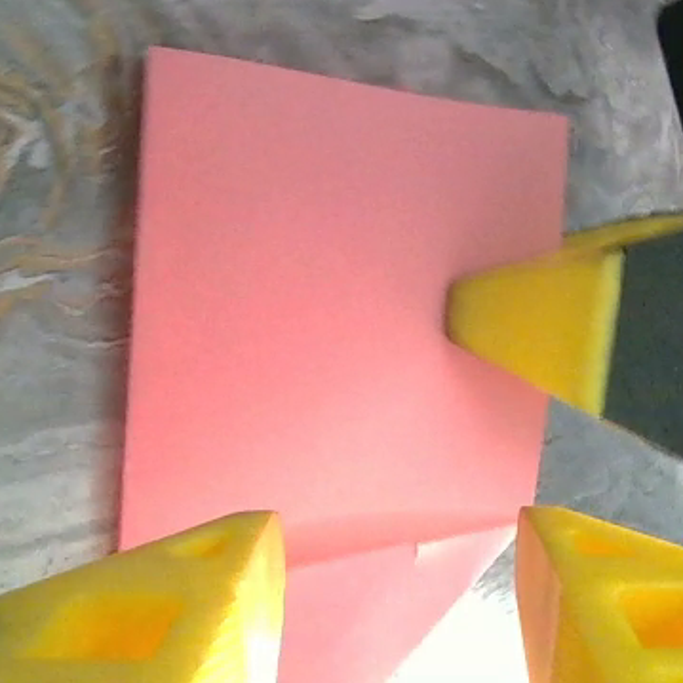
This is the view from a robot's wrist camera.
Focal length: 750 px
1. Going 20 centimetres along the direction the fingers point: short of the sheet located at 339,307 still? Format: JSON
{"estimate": false}
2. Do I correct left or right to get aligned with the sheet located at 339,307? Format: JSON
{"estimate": "left"}
